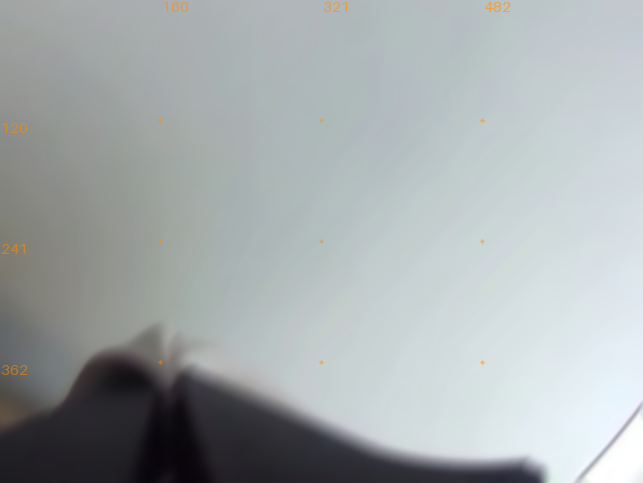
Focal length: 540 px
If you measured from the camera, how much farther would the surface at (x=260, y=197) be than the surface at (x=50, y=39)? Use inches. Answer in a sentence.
Relative to the camera, the surface at (x=260, y=197) is deeper than the surface at (x=50, y=39) by 5.1 inches.
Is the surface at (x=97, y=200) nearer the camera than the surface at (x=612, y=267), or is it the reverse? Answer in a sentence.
The surface at (x=97, y=200) and the surface at (x=612, y=267) differ in depth, and the closer of them is the surface at (x=97, y=200).
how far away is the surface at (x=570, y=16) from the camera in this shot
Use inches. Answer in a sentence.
The surface at (x=570, y=16) lies at roughly 24.1 inches from the camera.
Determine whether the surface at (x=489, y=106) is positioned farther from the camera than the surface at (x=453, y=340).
No
